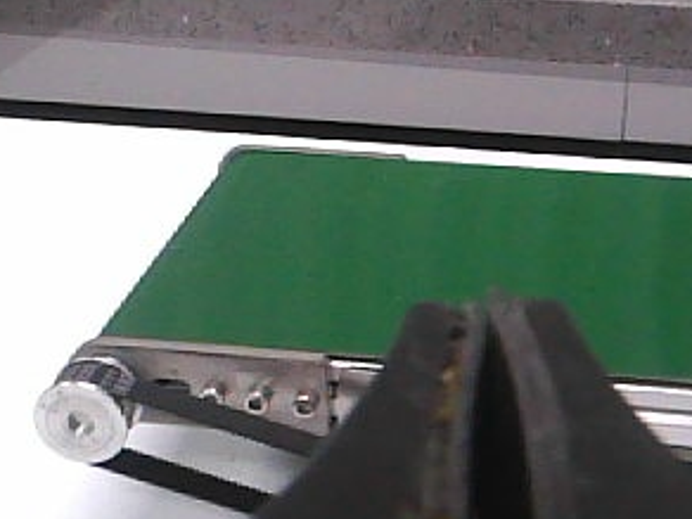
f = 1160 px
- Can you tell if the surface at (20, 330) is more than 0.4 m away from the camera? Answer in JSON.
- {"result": true}
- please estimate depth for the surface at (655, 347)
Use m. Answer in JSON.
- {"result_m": 0.366}
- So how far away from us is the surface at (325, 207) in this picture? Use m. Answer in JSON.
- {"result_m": 0.460}
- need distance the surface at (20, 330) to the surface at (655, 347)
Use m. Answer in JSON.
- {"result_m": 0.278}
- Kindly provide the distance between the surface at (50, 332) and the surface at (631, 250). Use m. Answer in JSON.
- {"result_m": 0.247}
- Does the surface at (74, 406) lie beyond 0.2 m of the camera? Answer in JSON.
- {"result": true}
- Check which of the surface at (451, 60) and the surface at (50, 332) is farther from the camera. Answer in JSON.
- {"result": "surface at (451, 60)"}
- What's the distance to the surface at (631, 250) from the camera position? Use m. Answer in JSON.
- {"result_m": 0.422}
